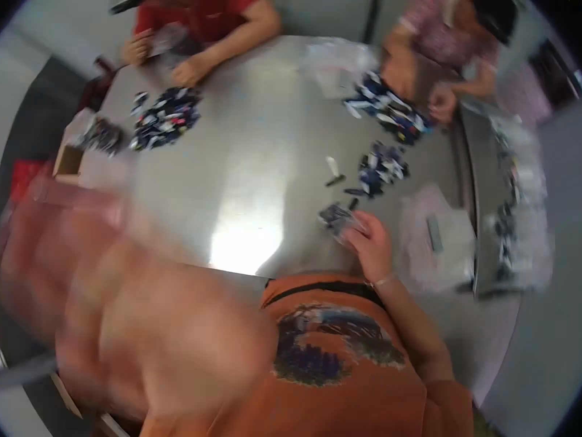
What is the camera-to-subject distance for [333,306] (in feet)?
1.02

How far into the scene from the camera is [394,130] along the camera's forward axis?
1.547 feet

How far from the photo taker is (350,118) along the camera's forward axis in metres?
0.52

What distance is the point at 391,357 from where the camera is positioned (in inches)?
7.87

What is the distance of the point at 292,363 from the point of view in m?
0.20

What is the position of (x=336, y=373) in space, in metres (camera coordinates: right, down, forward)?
(0.051, 0.164, 0.192)

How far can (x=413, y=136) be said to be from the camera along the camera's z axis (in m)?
0.47

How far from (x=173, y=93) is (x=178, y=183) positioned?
387 mm

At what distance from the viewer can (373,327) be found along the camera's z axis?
0.29 m

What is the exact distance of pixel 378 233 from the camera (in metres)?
0.35

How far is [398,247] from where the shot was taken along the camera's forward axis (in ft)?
1.42

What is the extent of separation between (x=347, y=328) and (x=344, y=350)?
0.194ft

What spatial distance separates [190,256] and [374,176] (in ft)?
2.44

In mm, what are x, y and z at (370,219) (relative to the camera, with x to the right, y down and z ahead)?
(136, 0, 367)

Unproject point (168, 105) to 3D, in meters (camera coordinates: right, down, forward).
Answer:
(-0.337, -0.324, 0.498)
